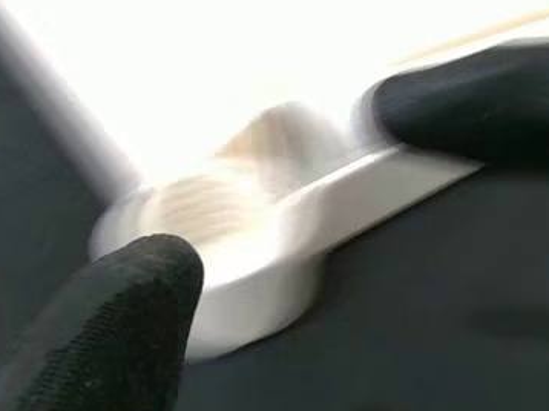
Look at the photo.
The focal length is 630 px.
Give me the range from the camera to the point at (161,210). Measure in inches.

9 in

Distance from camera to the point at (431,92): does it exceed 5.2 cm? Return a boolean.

true

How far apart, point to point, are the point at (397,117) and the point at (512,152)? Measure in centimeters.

2 cm

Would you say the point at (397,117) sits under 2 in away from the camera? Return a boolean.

false

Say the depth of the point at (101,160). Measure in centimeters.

29 cm

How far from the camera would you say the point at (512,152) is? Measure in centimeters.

11 cm

